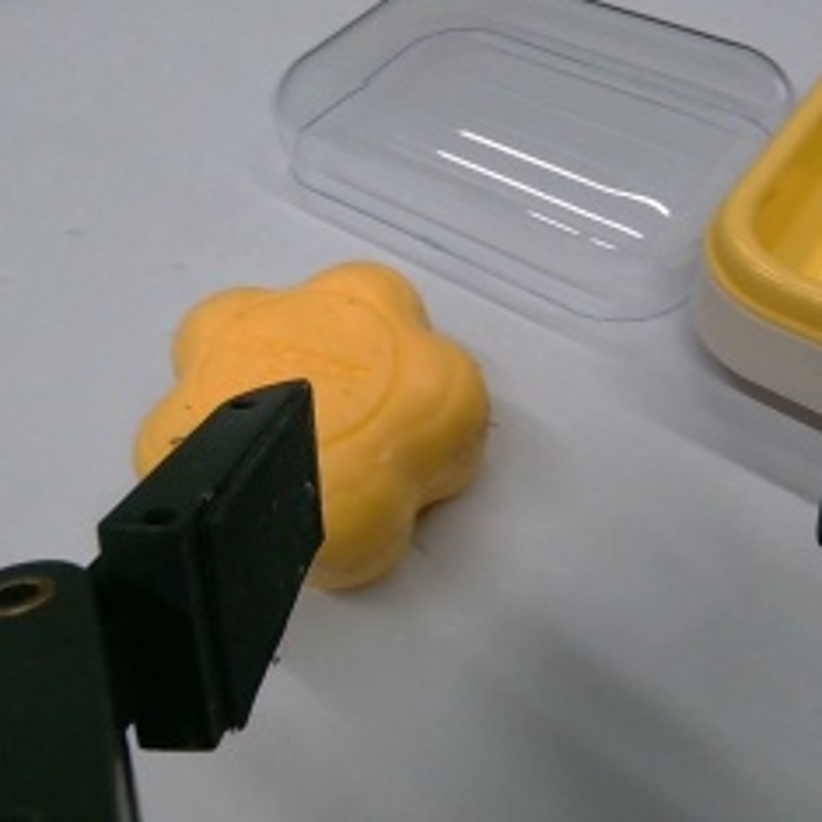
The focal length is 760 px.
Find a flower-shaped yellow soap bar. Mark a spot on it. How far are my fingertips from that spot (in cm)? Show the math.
Where the fingertips would meet: pixel (566, 446), depth ~ 11.2 cm
Flower-shaped yellow soap bar: pixel (341, 334), depth ~ 14.1 cm
Forward = object depth - fingertip depth = 14.1 - 11.2 = 2.9 cm
Right of the fingertips ~ -3.9 cm
Down from the fingertips ~ -1.9 cm
Distance = sqrt(forward**2 + right**2 + down**2) = sqrt(2.9**2 + (-3.9)**2 + (-1.9)**2) = 5.2 cm
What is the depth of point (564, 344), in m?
0.18
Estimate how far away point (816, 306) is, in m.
0.14
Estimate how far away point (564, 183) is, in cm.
21.6
